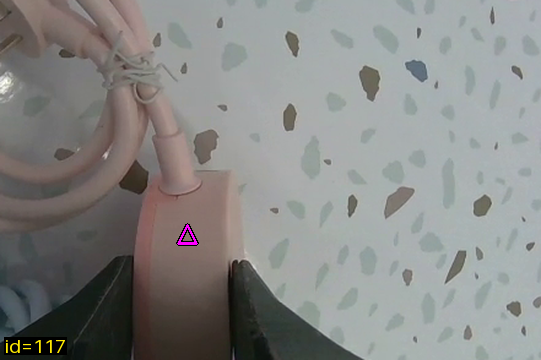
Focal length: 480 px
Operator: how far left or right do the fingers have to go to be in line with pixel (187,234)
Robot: 0.2 centimeters to the right
